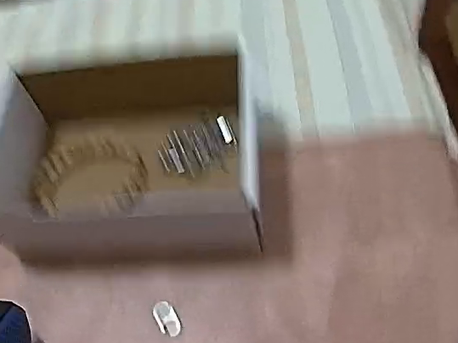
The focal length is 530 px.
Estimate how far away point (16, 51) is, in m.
0.47
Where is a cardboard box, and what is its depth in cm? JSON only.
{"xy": [129, 106], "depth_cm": 40.0}
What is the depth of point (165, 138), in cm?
39.8
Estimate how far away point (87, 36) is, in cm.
47.0
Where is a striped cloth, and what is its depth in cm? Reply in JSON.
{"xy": [327, 25], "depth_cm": 44.9}
